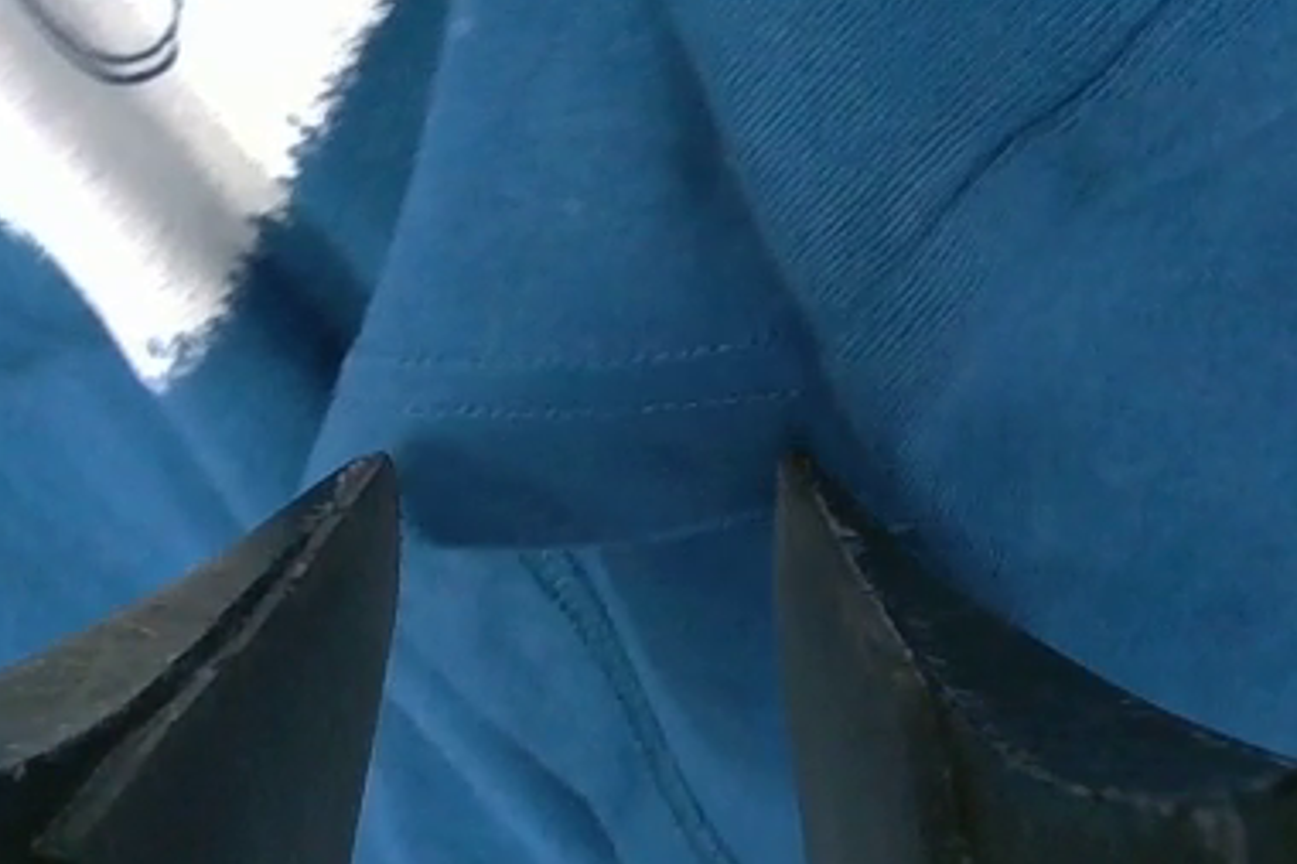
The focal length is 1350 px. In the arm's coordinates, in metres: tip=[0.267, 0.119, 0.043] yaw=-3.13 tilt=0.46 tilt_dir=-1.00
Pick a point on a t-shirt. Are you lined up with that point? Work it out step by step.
T-shirt: pixel (575, 8)
Where the gripper would land: (580, 491)
Offset right in the image ≈ 0.000 m
Offset up in the image ≈ 0.052 m
Image right, in the arm's axes = (cos(yaw), sin(yaw)) = (cos(-3.13), sin(-3.13)) = (-1.000, -0.012)
Image up, in the arm's axes = (-sin(yaw), cos(yaw)) = (0.012, -1.000)
Move = offset right * image right + offset up * image up = 0.000 * (-1.000, -0.012) + 0.052 * (0.012, -1.000) = (0.001, -0.052) m
Target = tip + move = (0.267, 0.119) + (0.001, -0.052) = (0.268, 0.067) m
Length of the move = sqrt(0.001^2 + (-0.052)^2) = 0.052 m
Lined up (within 0.02 m)? 0.052 >= 0.02, so no
